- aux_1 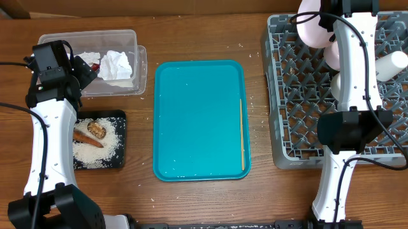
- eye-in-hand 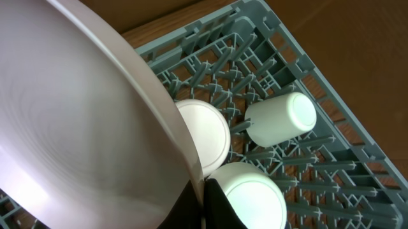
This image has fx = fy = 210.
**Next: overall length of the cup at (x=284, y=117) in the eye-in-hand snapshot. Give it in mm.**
100

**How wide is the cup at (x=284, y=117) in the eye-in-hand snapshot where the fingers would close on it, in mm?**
65

